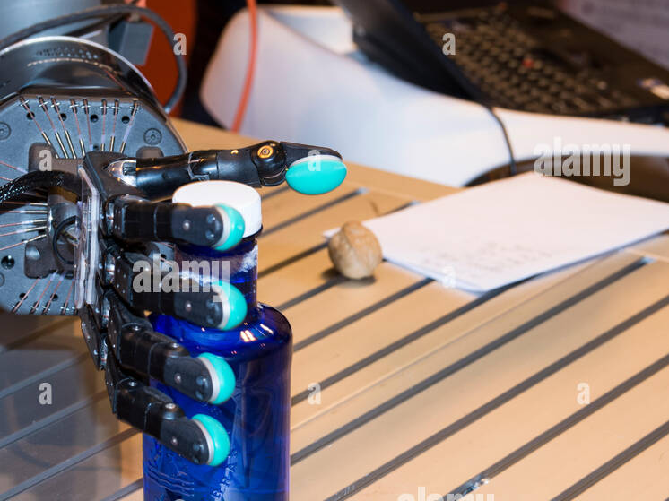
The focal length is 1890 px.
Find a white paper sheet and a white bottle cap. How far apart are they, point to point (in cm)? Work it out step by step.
White paper sheet: pixel (516, 228), depth ≈ 128.5 cm
White bottle cap: pixel (224, 197), depth ≈ 87.2 cm
Offset across the image ≈ 20.8 cm
Depth offset = 128.5 - 87.2 = 41.3 cm
Total distance = √(offset across the image² + depth offset²) = √(20.8² + 41.3²) = 46.2 cm
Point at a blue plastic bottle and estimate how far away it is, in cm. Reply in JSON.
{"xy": [256, 422], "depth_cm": 91.1}
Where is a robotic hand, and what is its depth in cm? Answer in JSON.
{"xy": [95, 214], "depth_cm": 95.0}
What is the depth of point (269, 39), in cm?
166.5
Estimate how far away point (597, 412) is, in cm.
106.3
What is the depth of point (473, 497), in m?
0.99
